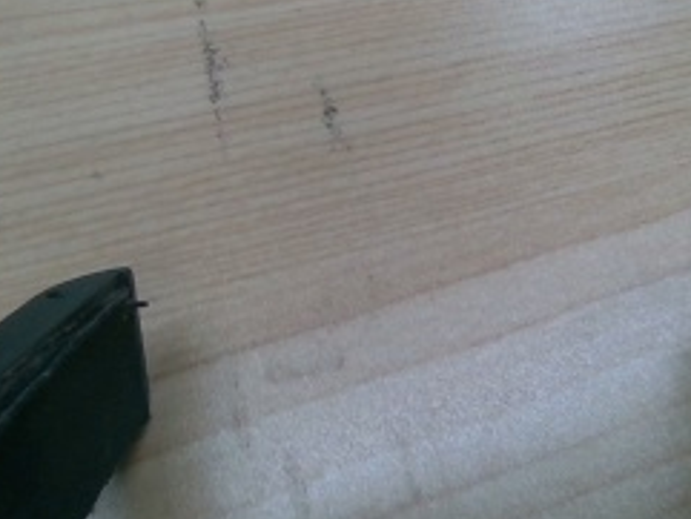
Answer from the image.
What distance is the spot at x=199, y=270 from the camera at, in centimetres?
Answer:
Approximately 11.0 cm.
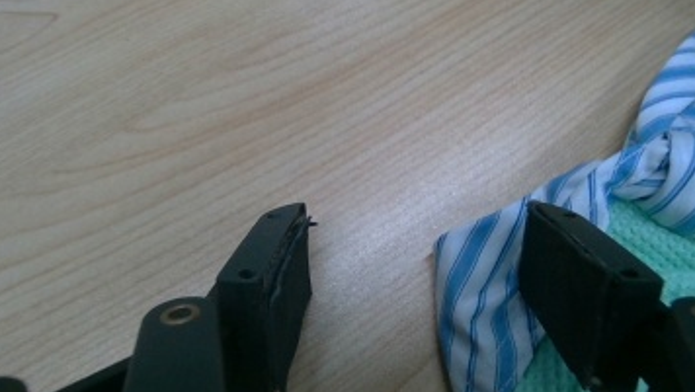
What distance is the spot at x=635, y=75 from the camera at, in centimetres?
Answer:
Approximately 13.2 cm.
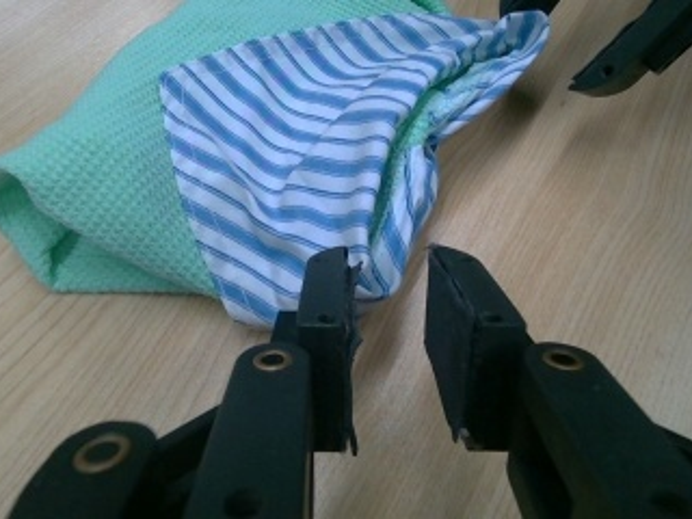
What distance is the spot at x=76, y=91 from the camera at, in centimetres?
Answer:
Approximately 19.1 cm.
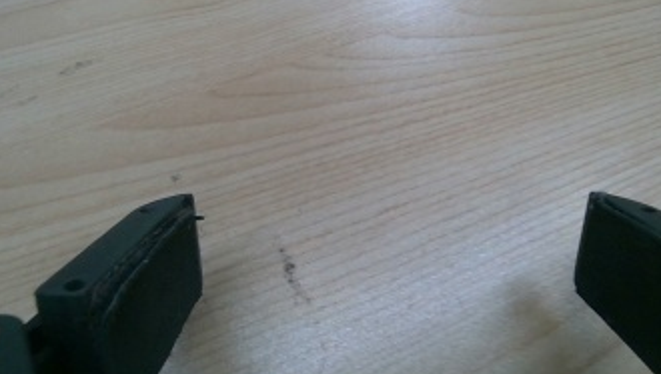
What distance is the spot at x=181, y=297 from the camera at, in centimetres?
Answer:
Approximately 8.3 cm.
